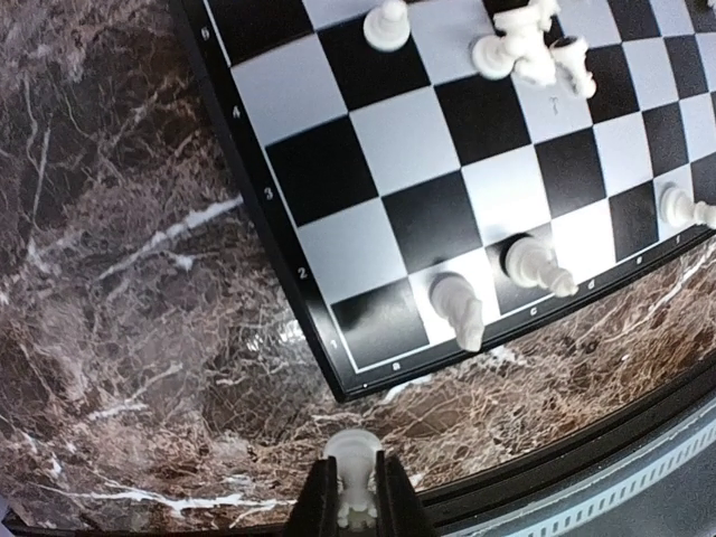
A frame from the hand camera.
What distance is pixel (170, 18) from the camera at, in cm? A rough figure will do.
Close to 12 centimeters.

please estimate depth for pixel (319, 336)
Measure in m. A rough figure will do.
I'd estimate 0.15 meters.

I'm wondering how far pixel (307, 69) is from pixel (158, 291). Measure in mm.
Estimated: 113 millimeters.

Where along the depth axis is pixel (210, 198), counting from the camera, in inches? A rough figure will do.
Pixel (210, 198) sits about 6 inches away.

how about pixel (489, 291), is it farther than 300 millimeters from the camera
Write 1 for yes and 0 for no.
0

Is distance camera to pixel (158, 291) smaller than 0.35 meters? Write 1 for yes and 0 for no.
1

